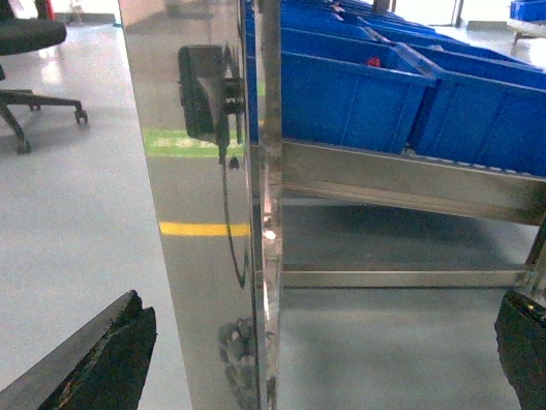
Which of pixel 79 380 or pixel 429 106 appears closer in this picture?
pixel 79 380

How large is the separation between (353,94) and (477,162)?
0.310 meters

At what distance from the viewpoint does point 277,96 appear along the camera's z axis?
650 millimetres

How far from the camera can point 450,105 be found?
79.2 centimetres

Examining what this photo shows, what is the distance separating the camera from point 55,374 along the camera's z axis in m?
0.071

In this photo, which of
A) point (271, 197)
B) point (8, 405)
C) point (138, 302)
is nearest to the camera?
point (8, 405)

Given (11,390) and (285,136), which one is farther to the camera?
(285,136)

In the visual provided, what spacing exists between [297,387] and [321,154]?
42.2 cm

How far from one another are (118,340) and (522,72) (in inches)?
49.69

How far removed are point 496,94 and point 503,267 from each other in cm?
37.5

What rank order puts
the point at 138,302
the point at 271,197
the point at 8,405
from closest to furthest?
the point at 8,405, the point at 138,302, the point at 271,197

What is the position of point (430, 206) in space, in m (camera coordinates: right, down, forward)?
(0.326, 0.003, 0.853)

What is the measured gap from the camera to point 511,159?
0.857m

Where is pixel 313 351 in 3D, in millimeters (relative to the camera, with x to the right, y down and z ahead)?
(76, 274, 770)

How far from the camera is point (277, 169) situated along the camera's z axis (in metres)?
0.698

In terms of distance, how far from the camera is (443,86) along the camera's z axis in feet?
2.535

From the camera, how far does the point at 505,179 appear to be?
820 mm

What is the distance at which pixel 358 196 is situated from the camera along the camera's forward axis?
84.6 cm

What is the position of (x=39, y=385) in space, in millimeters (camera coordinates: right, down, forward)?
(-38, 30, 69)

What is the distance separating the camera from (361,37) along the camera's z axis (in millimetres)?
1330

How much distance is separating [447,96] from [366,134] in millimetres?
164

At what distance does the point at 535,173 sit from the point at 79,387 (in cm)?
100.8

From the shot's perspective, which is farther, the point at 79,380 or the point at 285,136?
the point at 285,136
